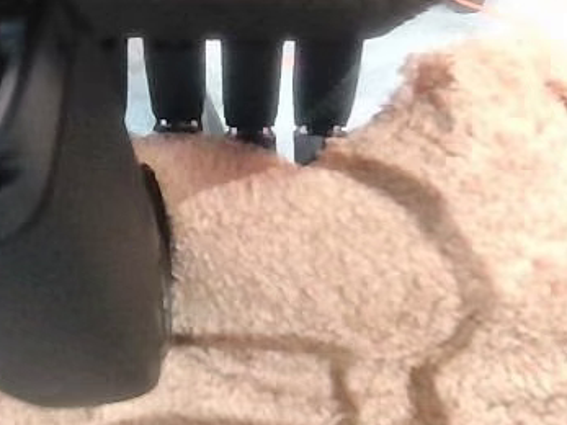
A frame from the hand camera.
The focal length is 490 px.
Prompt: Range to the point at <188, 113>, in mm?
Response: 123

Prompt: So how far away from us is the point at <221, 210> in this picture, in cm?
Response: 9.1

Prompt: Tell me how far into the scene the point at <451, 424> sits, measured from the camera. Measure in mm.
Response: 97

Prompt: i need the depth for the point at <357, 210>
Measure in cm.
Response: 9.7

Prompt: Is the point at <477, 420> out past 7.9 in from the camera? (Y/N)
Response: N

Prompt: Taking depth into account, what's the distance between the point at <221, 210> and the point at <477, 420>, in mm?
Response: 58

